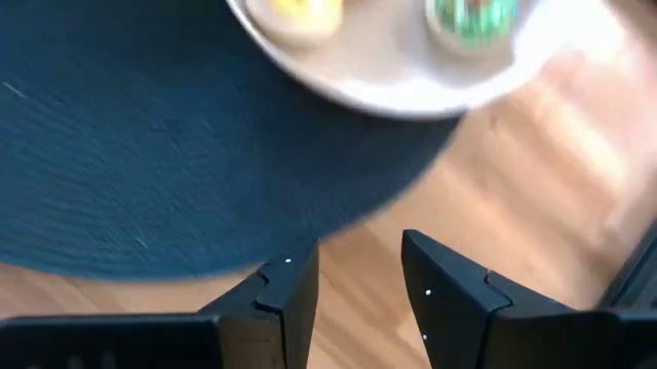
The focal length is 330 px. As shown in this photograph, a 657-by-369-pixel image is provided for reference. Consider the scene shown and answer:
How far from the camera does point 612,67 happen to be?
0.707 feet

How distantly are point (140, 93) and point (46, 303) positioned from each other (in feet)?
0.372

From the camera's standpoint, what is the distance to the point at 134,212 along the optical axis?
0.167 meters

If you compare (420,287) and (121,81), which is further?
(121,81)

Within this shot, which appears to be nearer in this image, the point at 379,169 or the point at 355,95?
the point at 355,95

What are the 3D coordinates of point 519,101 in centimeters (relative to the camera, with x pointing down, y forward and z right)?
(-5.2, 20.5, 11.6)

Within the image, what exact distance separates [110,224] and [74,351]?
0.506 ft

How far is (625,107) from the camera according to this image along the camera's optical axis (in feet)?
0.702

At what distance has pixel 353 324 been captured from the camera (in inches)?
7.05

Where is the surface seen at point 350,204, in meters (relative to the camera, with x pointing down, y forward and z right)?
(0.010, 0.182, 0.009)

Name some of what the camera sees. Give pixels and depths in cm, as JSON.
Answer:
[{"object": "round dark mat", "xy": [122, 154], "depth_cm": 17.0}]

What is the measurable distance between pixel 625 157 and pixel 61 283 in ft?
1.085

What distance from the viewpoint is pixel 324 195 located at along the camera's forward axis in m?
0.181

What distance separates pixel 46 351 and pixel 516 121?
228mm

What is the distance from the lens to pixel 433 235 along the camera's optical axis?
19.0 cm

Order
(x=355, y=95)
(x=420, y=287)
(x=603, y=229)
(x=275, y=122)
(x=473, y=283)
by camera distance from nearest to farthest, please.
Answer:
(x=473, y=283) → (x=420, y=287) → (x=355, y=95) → (x=275, y=122) → (x=603, y=229)

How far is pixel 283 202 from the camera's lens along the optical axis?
0.178 meters

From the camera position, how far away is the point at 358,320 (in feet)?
0.589
